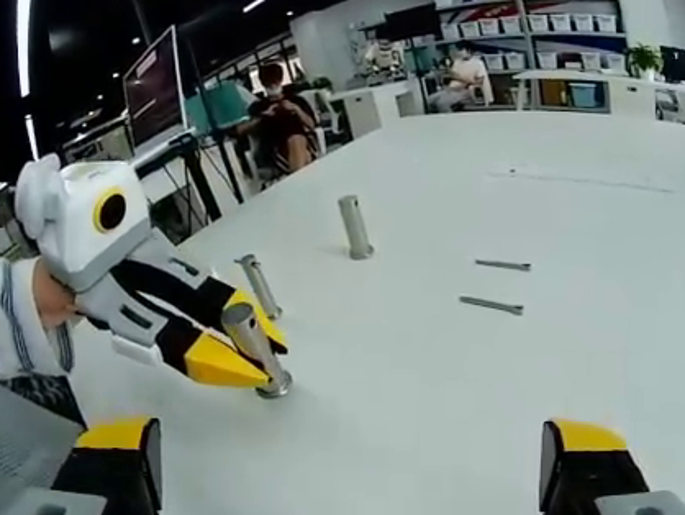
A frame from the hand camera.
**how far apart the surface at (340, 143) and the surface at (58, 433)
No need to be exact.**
3.75 m

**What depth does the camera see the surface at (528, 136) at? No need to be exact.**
0.63 m

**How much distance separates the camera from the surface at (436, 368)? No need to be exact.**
0.21 m

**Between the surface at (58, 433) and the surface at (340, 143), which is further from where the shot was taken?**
The surface at (340, 143)

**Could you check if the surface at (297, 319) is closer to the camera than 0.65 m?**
Yes

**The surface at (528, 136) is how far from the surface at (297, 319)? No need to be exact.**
0.63 m

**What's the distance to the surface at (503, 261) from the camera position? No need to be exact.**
0.29 m

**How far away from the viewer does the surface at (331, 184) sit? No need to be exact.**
0.63 m

